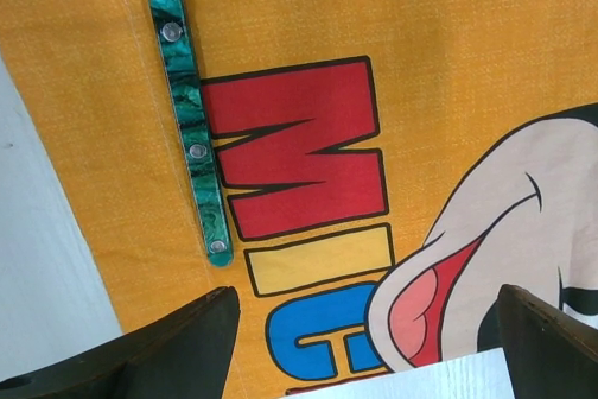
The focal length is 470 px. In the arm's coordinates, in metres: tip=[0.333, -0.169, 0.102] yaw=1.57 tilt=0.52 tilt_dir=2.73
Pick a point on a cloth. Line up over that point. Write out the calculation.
Cloth: pixel (369, 76)
Where the gripper would land: (330, 212)
Gap right in the image ≈ 0.019 m
Gap up in the image ≈ 0.063 m
Image right, in the arm's axes = (cos(yaw), sin(yaw)) = (cos(1.57), sin(1.57)) = (0.001, 1.000)
Image up, in the arm's axes = (-sin(yaw), cos(yaw)) = (-1.000, 0.001)
Move = gap right × image right + gap up × image up = 0.019 × (0.001, 1.000) + 0.063 × (-1.000, 0.001) = (-0.063, 0.019) m
Target = tip + move = (0.333, -0.169) + (-0.063, 0.019) = (0.270, -0.150) m
Distance to move = √((-0.063)² + 0.019²) = 0.066 m
Lined up before the move (within 0.02 m)? 0.066 ≥ 0.02, so no
